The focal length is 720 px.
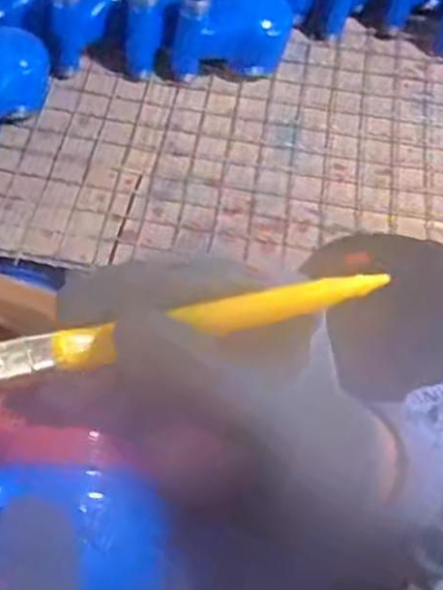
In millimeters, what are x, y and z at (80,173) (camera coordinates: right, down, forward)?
(-146, -123, 737)

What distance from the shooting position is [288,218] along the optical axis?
0.73 metres

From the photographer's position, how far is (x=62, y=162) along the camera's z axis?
741 mm

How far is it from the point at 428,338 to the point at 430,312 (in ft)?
0.05

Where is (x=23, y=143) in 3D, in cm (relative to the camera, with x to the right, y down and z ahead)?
(-20.7, -15.6, 74.6)

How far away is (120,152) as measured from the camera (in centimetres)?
76.2

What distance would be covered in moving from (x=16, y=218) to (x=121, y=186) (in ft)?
0.37

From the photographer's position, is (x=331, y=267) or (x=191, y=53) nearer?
(x=331, y=267)

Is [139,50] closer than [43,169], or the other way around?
[43,169]

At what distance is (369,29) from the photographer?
0.91m

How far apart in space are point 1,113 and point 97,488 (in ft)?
1.96

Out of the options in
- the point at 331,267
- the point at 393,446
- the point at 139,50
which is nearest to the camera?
the point at 393,446

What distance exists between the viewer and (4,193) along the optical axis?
70.3cm

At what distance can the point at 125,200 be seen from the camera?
71.9 cm

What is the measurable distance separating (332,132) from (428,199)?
13.2 centimetres

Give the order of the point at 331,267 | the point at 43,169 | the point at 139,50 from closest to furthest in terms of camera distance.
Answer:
the point at 331,267 < the point at 43,169 < the point at 139,50

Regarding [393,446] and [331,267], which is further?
[331,267]

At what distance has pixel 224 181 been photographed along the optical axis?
2.477 feet

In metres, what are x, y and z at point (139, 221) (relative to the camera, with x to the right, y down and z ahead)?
(-0.081, -0.071, 0.704)

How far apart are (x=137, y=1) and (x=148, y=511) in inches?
25.40

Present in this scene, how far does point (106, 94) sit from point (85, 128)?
6.3cm

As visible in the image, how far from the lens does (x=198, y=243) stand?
2.296 ft

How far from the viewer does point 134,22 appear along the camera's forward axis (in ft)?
2.57
